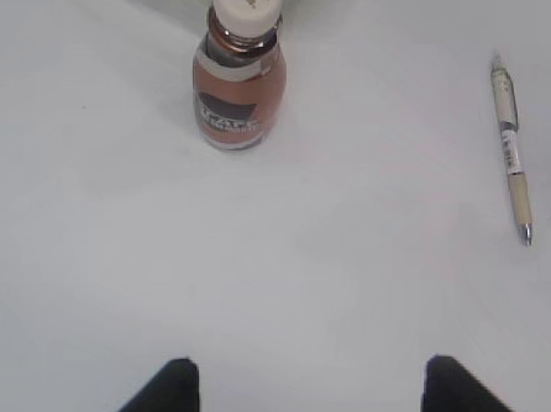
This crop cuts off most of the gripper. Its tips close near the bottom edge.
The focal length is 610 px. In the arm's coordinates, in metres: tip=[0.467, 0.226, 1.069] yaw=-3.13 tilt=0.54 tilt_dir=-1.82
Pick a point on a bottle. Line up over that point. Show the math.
Bottle: at (239, 63)
Going straight down, the gripper lands at: (237, 352)
Gap right in the picture ≈ -0.009 m
Gap up in the picture ≈ 0.153 m
Picture right, in the arm's axes = (cos(yaw), sin(yaw)) = (cos(-3.13), sin(-3.13)) = (-1.000, -0.012)
Picture up, in the arm's axes = (-sin(yaw), cos(yaw)) = (0.012, -1.000)
Move = gap right × picture right + gap up × picture up = -0.009 × (-1.000, -0.012) + 0.153 × (0.012, -1.000) = (0.011, -0.153) m
Goal = tip + move = (0.467, 0.226) + (0.011, -0.153) = (0.478, 0.073) m
Length of the move = √(0.011² + (-0.153)²) = 0.153 m
Already lined up (within 0.02 m)? 0.153 ≥ 0.02, so no
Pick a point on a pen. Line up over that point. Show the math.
Pen: at (502, 82)
Going straight down, the gripper lands at: (237, 352)
Gap right in the picture ≈ 0.199 m
Gap up in the picture ≈ 0.209 m
Picture right, in the arm's axes = (cos(yaw), sin(yaw)) = (cos(-3.13), sin(-3.13)) = (-1.000, -0.012)
Picture up, in the arm's axes = (-sin(yaw), cos(yaw)) = (0.012, -1.000)
Move = gap right × picture right + gap up × picture up = 0.199 × (-1.000, -0.012) + 0.209 × (0.012, -1.000) = (-0.196, -0.211) m
Goal = tip + move = (0.467, 0.226) + (-0.196, -0.211) = (0.271, 0.015) m
Length of the move = √((-0.196)² + (-0.211)²) = 0.288 m
Already lined up (within 0.02 m)? 0.288 ≥ 0.02, so no
